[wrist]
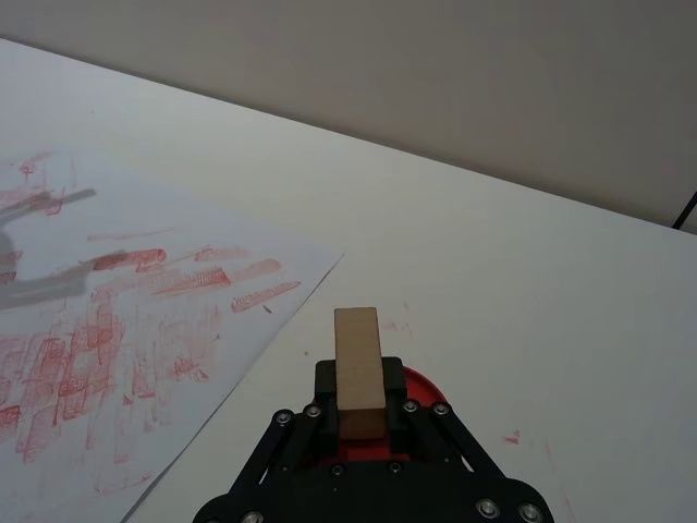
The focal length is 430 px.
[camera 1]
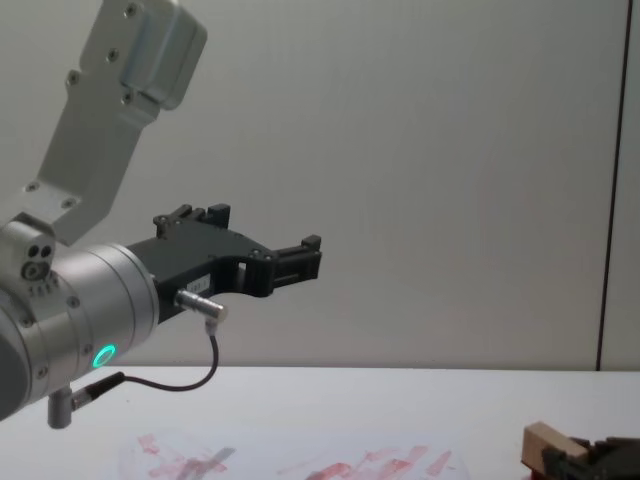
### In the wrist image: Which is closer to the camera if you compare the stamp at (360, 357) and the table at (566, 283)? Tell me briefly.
That's the stamp.

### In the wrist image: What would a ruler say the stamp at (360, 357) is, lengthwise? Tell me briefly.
Approximately 50mm.

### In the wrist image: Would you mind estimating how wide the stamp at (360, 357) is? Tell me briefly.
Just about 17mm.

